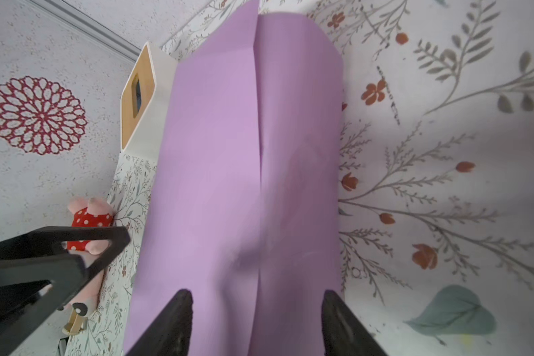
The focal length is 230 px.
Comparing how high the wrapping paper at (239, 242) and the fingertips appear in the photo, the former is higher.
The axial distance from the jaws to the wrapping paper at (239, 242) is 2.3 cm.
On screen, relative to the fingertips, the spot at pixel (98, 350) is lower.
